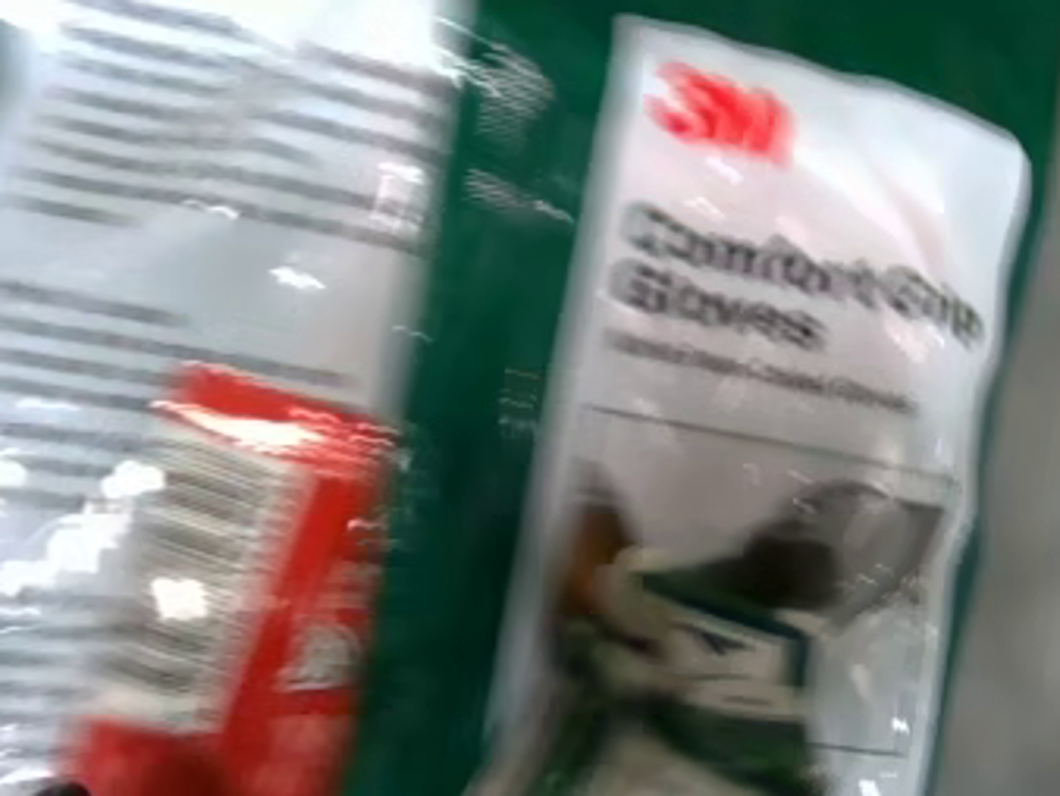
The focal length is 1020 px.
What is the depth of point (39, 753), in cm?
11.7
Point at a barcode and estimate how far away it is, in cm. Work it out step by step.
Position in the image: (199, 537)
Edge pixels: (164, 724), (220, 444)
Span in pixels = sqrt((220 - 164)^2 + (724 - 444)^2) = 286 px
Physical span ≈ 3.3 cm
Depth = focal length * physical span / span in pixels = 1020 * 3.3 / 286 = 11.8 cm
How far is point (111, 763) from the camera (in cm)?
11.8
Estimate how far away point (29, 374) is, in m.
0.117
